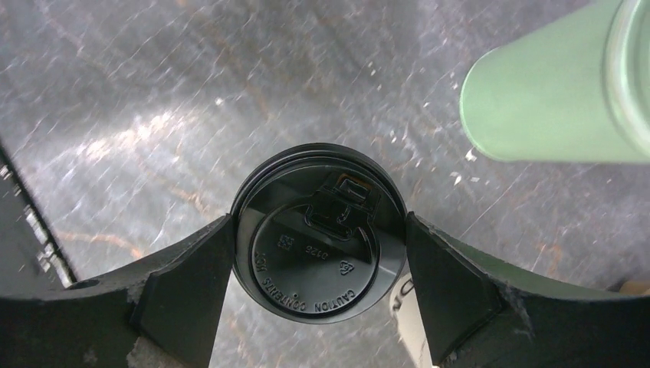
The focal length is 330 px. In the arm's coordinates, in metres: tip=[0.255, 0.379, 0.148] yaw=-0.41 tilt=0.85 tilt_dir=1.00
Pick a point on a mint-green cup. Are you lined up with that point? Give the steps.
Mint-green cup: pixel (556, 91)
Spot straight below the gripper: (319, 222)
Offset right in the image ≈ 0.152 m
Offset up in the image ≈ 0.072 m
Image right, in the arm's axes = (cos(yaw), sin(yaw)) = (cos(-0.41), sin(-0.41)) = (0.917, -0.399)
Image up, in the arm's axes = (-sin(yaw), cos(yaw)) = (0.399, 0.917)
Move = offset right × image right + offset up × image up = 0.152 × (0.917, -0.399) + 0.072 × (0.399, 0.917) = (0.168, 0.005) m
Goal = tip + move = (0.255, 0.379) + (0.168, 0.005) = (0.423, 0.384) m
Distance to move = √(0.168² + 0.005²) = 0.168 m
Lined up (within 0.02 m)? 0.168 ≥ 0.02, so no
